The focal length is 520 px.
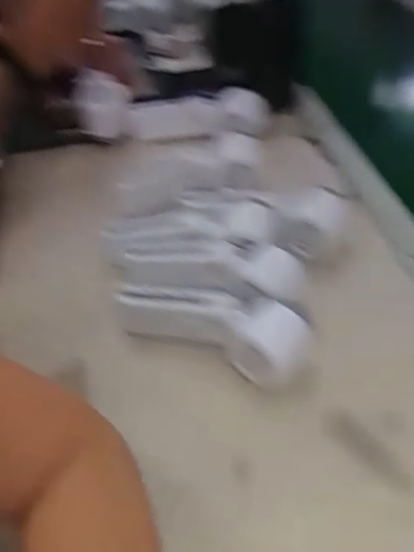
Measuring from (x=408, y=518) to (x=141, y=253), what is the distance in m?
0.308

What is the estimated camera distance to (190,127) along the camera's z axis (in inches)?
25.78

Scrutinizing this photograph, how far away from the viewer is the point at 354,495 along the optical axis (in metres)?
0.348

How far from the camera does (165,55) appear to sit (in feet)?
2.223

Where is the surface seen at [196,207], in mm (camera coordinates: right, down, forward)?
(-10, -67, 527)

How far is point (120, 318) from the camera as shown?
1.479 ft

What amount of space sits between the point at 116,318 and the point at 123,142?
0.980 feet

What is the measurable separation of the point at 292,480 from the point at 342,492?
0.035m

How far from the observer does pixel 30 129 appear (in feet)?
2.196

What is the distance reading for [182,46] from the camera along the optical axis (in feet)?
2.149

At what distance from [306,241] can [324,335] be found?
0.337 ft

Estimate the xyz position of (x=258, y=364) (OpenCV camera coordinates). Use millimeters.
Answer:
(42, 72, 414)

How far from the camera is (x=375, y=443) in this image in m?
0.378

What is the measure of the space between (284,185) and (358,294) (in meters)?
0.145

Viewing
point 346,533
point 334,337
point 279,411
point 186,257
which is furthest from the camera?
point 186,257

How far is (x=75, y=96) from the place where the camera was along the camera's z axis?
0.655m

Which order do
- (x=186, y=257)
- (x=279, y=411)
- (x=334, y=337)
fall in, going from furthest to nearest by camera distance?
(x=186, y=257) → (x=334, y=337) → (x=279, y=411)

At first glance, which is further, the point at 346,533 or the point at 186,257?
the point at 186,257

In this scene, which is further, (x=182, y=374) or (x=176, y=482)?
(x=182, y=374)

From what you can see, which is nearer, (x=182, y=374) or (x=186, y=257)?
(x=182, y=374)

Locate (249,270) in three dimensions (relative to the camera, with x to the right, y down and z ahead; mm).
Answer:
(38, -4, 462)

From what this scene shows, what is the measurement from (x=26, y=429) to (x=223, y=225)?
0.292m

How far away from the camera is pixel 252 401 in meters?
0.399
